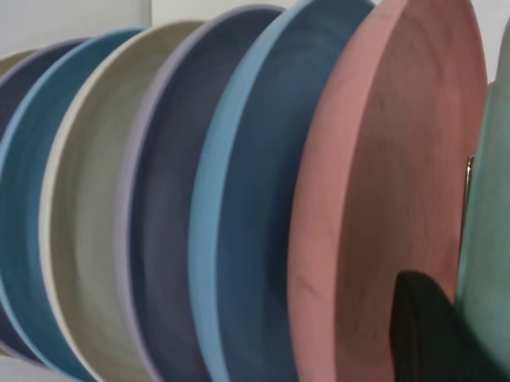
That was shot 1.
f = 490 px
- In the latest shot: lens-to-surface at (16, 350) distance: 237 millimeters
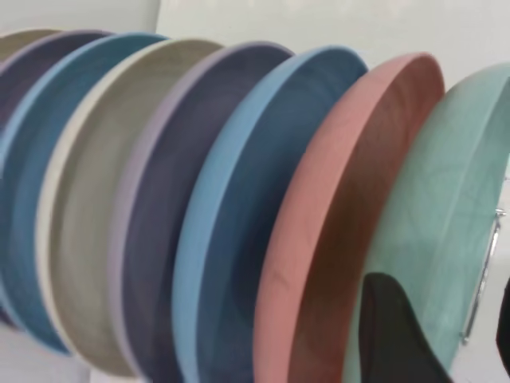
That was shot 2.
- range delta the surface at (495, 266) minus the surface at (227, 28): -96 millimeters
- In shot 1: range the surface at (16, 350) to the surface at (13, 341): 4 millimeters
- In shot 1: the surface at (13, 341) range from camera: 236 millimeters
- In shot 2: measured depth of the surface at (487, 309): 350 millimeters
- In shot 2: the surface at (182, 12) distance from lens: 458 millimeters
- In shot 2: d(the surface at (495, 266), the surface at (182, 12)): 343 millimeters
